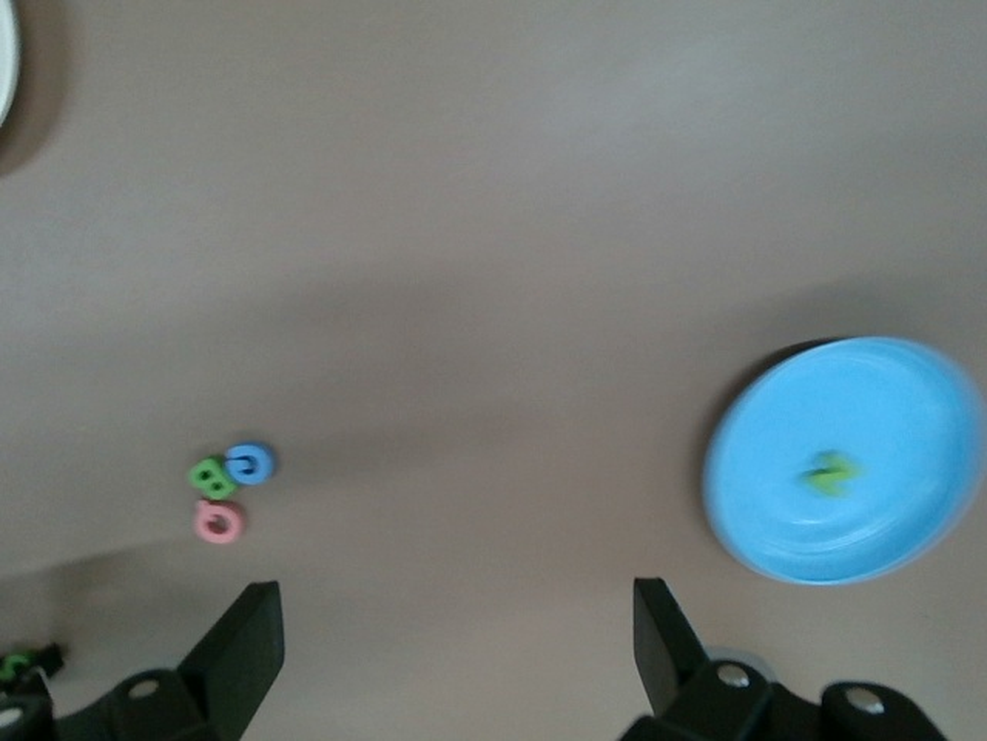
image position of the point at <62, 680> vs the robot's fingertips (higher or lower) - lower
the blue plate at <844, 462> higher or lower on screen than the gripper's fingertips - higher
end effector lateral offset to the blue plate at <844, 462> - right 27.9 cm
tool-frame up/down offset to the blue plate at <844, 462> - down 4.2 cm
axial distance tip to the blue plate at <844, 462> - 28.4 cm
